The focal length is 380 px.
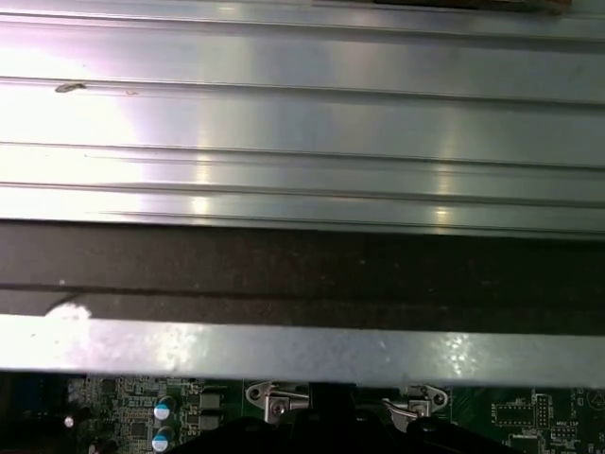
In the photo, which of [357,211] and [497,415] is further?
[357,211]

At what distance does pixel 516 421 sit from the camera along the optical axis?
19.1 centimetres

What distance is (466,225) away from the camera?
0.783 ft

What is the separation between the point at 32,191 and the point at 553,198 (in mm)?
333

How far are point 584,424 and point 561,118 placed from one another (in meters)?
0.177

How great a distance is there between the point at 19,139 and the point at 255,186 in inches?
5.91

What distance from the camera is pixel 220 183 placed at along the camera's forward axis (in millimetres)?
238

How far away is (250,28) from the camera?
229 millimetres

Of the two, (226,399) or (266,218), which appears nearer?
(226,399)

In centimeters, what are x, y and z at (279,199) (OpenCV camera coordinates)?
(-1.5, -2.1, 23.9)

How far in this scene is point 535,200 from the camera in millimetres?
239

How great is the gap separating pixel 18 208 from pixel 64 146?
4.9 cm

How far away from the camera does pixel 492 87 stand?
0.757 feet

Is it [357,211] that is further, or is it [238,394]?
[357,211]

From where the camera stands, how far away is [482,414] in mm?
191

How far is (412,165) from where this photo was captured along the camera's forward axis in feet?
0.779

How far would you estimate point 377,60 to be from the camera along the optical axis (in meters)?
0.230

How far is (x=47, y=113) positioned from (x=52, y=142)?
1.8 centimetres

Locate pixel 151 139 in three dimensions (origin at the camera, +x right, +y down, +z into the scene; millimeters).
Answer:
(-95, -58, 233)

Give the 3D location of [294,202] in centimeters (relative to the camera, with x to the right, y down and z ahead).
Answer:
(-0.5, -1.9, 23.9)

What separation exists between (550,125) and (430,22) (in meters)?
0.100
